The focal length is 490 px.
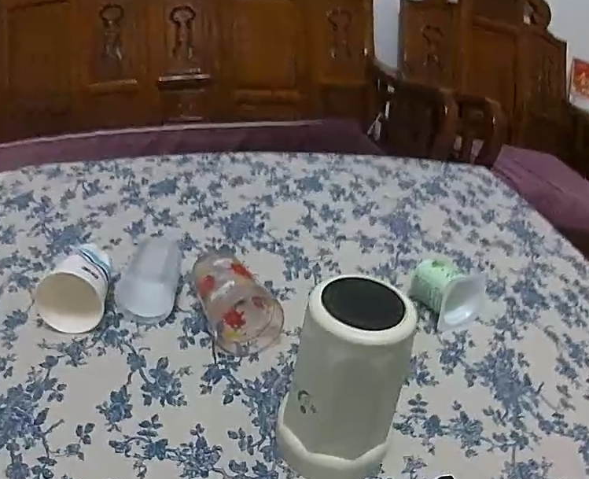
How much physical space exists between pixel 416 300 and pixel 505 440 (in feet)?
0.663

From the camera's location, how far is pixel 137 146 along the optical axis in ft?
4.087

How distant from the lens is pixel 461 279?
0.481 m

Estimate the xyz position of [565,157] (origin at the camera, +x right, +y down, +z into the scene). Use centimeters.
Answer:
(103.5, -36.5, 164.5)

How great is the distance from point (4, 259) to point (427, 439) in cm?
53.7

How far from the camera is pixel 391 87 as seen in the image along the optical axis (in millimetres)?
1329

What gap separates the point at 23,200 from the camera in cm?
68.3

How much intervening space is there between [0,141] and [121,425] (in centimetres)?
139.3

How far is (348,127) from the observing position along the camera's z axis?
1.478 meters

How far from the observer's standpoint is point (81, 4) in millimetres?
1301

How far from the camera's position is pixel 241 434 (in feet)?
1.149

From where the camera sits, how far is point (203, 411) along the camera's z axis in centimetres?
37.1

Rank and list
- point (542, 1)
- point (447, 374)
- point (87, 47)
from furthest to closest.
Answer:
point (542, 1) > point (87, 47) > point (447, 374)

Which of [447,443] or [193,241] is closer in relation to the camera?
[447,443]

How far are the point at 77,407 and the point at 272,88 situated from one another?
1299mm

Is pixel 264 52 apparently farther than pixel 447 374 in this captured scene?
Yes

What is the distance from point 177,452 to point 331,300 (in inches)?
6.59

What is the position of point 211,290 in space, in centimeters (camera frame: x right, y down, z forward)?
(-7.5, 4.6, 43.7)

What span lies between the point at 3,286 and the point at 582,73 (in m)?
2.020

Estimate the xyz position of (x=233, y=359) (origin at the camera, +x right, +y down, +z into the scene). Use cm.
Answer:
(-5.5, 10.9, 42.8)

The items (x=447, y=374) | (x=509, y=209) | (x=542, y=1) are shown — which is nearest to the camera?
(x=447, y=374)

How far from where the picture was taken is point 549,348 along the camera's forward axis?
491 millimetres

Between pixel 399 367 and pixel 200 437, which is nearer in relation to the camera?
pixel 399 367
